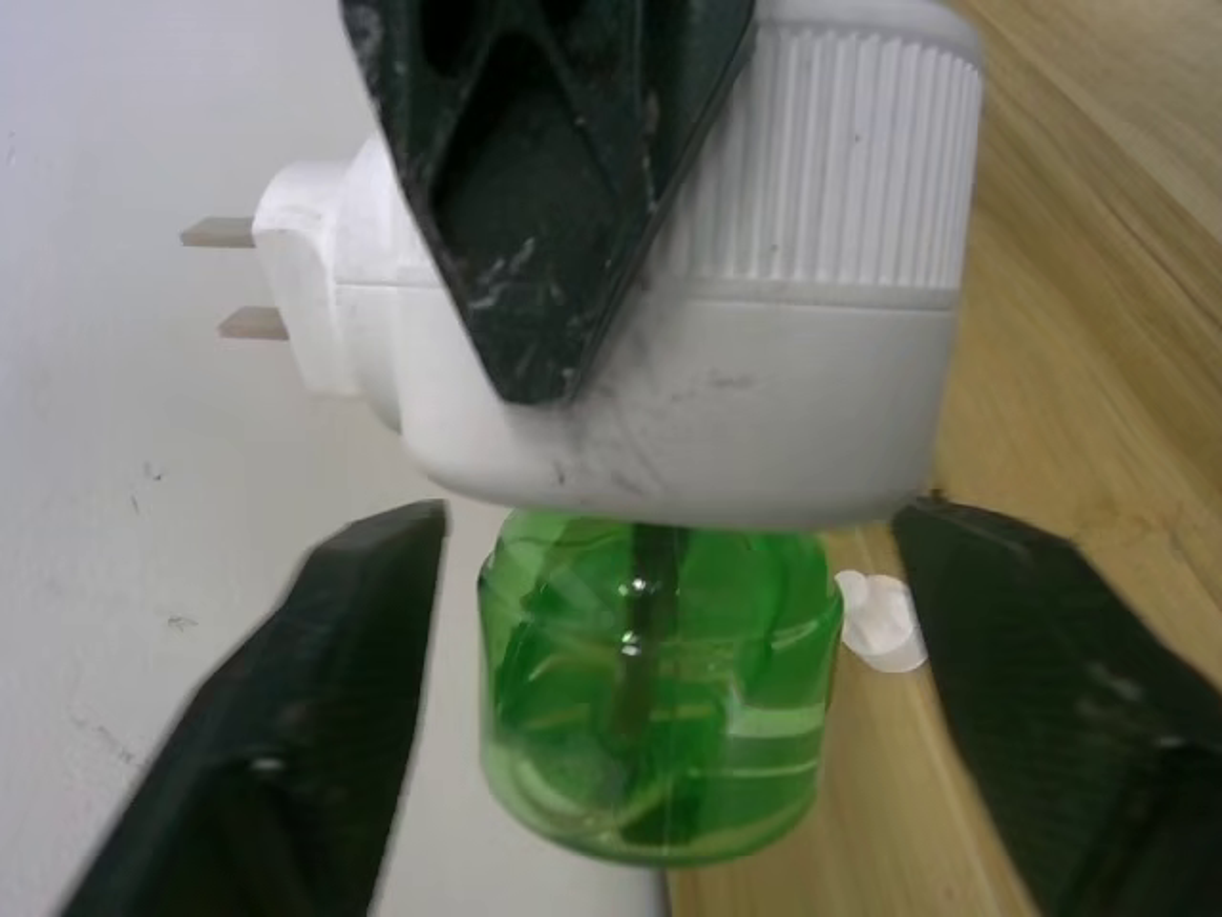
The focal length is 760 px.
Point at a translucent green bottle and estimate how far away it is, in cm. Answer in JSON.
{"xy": [659, 660], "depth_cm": 8.8}
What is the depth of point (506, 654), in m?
0.094
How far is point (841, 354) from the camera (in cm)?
6.1
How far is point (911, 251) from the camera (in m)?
0.061
